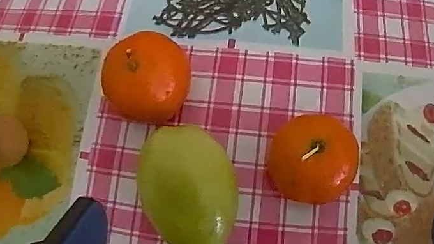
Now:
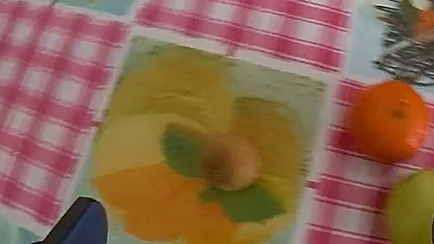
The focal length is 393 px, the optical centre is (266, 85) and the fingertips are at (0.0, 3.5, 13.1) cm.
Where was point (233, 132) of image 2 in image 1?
[17, 112]
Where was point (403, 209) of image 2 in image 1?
[139, 174]
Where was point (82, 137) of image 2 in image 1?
out of view
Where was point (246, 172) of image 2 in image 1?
[10, 149]
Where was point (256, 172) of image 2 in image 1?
[25, 147]
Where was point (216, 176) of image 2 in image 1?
out of view
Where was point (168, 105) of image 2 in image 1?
out of view
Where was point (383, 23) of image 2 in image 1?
out of view
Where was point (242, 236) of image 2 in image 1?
[26, 212]
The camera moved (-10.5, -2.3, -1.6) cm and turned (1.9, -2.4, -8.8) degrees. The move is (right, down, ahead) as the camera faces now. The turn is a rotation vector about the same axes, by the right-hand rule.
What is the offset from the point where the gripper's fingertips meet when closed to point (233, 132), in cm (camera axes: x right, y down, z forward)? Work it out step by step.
Same point in image 1: (17, 112)
Lens distortion: too large to triangulate
Depth ≈ 19.5 cm
Right of the camera = (x - centre x) · depth / focal length = (233 - 266) · 19.5 / 393 = -1.6 cm
Down from the camera = (y - centre y) · depth / focal length = (132 - 85) · 19.5 / 393 = 2.3 cm
From the fingertips = (right, down, depth) - fingertips = (-1.6, 2.3, 19.5) - (0.0, 3.5, 13.1) = (-1.6, -1.2, 6.4) cm
If I closed now, would that point be between the fingertips? no
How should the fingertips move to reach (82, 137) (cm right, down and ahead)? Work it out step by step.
Same point in image 1: out of view, so can't triangulate
Depth ≈ 19.0 cm
Right of the camera ≈ -9.7 cm
Down from the camera ≈ 2.8 cm
From the fingertips = (right, down, depth) - fingertips = (-9.7, 2.8, 19.0) - (0.0, 3.5, 13.1) = (-9.7, -0.7, 5.9) cm
If I closed now, would that point be between the fingertips? no
